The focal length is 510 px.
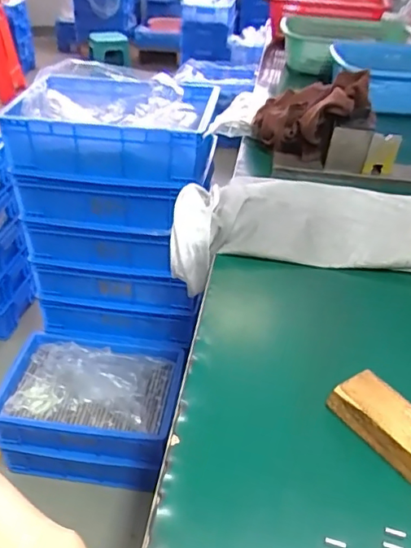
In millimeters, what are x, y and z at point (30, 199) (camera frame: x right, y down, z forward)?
(-361, -142, 1087)

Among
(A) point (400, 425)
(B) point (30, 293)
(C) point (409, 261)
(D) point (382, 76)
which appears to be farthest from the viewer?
(B) point (30, 293)

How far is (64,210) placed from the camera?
108.8 cm

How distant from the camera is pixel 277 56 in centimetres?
132.4

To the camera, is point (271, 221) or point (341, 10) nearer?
point (271, 221)

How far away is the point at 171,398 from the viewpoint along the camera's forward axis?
43.84 inches

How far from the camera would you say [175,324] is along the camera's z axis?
1.216 meters

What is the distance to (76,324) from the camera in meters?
1.262

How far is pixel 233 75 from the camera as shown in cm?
261.3

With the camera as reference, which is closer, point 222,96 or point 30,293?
point 30,293

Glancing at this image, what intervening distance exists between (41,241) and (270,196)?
2.179 feet

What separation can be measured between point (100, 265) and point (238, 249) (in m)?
0.625

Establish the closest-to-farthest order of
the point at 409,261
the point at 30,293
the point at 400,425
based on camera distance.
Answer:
the point at 400,425, the point at 409,261, the point at 30,293

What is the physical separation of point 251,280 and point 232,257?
0.039 metres

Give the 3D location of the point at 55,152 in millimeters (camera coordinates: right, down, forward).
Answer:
(-287, -218, 1028)

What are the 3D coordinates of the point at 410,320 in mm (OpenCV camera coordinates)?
(248, 62, 634)

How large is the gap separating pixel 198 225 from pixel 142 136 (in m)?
0.467

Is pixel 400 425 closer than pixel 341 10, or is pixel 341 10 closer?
pixel 400 425

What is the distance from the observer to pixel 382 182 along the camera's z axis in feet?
2.472

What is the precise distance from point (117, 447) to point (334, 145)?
2.294 ft

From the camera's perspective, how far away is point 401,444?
349 mm

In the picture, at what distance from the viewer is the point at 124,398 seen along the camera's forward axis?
1.082 m

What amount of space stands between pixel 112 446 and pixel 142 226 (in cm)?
46.6
